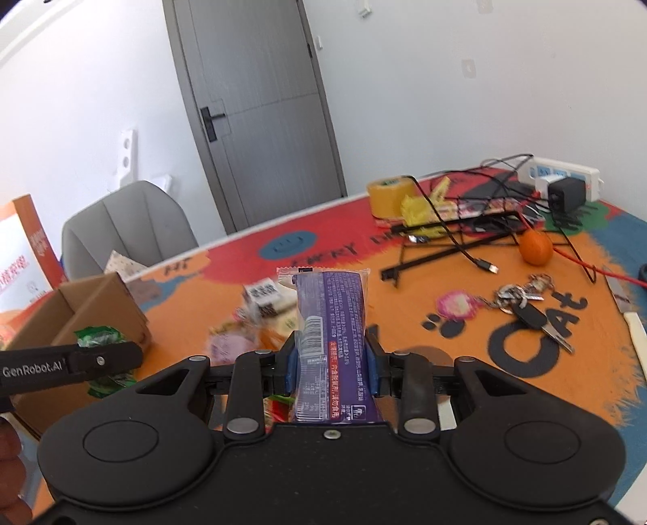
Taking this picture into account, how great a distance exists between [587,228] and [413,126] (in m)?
0.83

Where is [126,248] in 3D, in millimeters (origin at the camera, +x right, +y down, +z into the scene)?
(-708, -60, 867)

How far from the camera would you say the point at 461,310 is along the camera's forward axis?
26.9 cm

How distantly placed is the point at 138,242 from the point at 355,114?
1.22m

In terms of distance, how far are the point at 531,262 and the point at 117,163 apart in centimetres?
211.0

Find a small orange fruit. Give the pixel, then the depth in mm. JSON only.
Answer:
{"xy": [536, 247], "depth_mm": 283}

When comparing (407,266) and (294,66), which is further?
(294,66)

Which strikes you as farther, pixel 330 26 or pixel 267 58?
pixel 267 58

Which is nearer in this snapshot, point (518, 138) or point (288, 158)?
point (518, 138)

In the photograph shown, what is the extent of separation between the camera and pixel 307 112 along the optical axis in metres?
1.81

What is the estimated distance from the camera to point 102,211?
818 millimetres

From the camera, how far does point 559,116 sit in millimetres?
435

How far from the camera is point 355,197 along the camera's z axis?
2.023 ft

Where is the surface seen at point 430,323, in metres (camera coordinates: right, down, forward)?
(0.091, 0.053, 0.268)

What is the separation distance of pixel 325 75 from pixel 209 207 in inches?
45.26

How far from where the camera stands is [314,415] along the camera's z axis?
0.292ft

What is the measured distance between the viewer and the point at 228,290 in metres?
0.40

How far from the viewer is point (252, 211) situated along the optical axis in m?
1.99

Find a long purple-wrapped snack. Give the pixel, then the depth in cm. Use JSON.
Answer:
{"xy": [332, 323], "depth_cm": 13.0}
